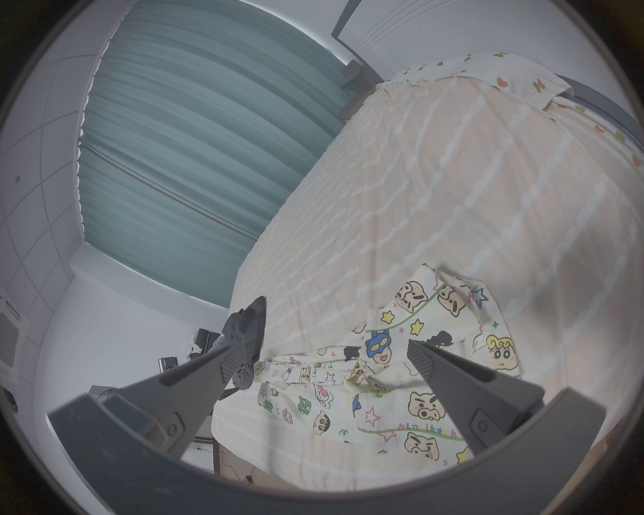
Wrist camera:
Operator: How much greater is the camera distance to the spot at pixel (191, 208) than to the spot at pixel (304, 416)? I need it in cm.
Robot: 116.0 centimeters
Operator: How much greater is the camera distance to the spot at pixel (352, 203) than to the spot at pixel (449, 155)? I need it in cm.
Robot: 26.7 centimeters
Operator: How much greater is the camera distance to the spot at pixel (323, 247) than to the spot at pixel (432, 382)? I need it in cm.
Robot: 46.9 centimeters
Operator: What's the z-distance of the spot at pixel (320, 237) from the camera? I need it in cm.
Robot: 57.2 centimeters
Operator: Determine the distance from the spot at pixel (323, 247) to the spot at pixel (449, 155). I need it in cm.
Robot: 39.6 centimeters
